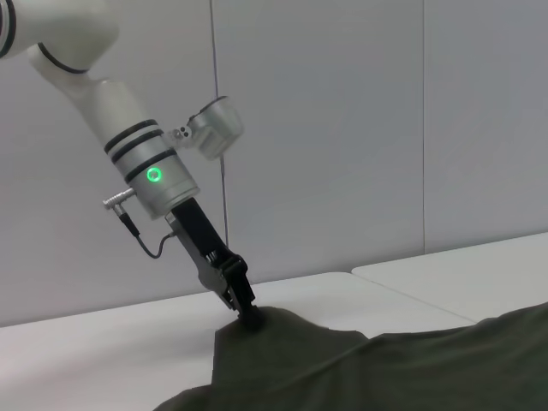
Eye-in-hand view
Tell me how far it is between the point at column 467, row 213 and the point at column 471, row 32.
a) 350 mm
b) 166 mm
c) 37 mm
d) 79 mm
a) 350 mm

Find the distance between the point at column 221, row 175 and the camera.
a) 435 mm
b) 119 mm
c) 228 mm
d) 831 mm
d) 831 mm

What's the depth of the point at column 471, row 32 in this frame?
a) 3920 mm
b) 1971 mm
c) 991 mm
c) 991 mm

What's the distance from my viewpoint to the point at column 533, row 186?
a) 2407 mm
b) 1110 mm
b) 1110 mm

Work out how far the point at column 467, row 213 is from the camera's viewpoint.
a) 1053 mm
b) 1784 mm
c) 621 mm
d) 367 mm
a) 1053 mm

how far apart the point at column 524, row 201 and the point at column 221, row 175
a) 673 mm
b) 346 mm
a) 673 mm

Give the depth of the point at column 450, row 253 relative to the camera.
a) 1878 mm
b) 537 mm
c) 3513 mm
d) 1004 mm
d) 1004 mm

